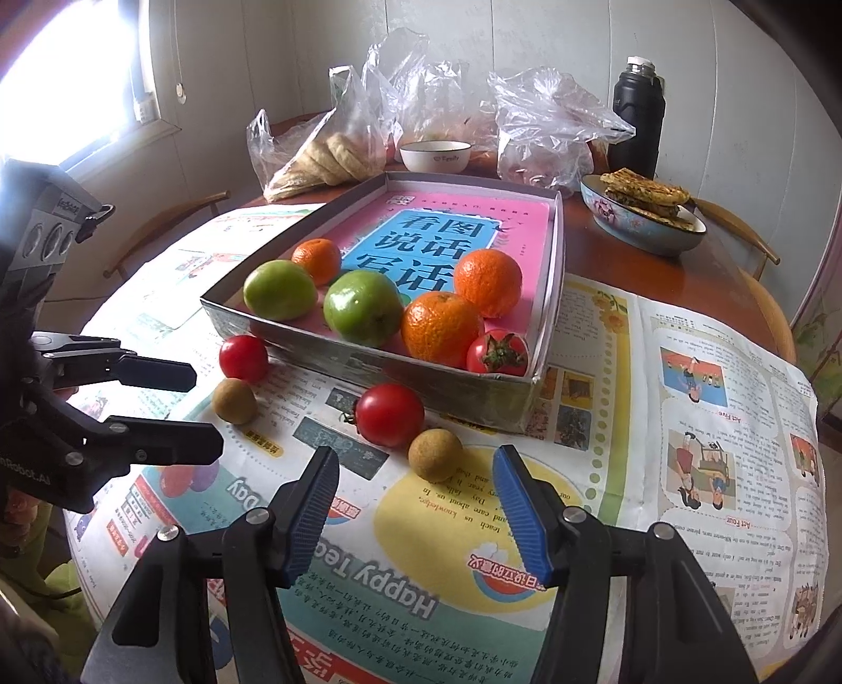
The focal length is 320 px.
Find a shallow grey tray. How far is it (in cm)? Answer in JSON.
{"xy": [498, 402], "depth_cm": 13.8}
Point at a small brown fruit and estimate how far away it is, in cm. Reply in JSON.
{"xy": [232, 402], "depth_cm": 15.3}
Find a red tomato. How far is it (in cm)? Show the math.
Pixel: (501, 350)
Edges: (468, 349), (527, 353)
Size in pixels = sqrt((527 - 468)^2 + (353 - 349)^2) = 59 px
Actual size: about 2.6 cm
Distance from the camera = focal length * actual size / size in pixels = 320 * 2.6 / 59 = 14.1 cm
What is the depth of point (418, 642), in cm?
9.1
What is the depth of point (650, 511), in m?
0.117
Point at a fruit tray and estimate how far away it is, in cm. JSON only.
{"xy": [487, 212], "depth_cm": 32.6}
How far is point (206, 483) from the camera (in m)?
0.138
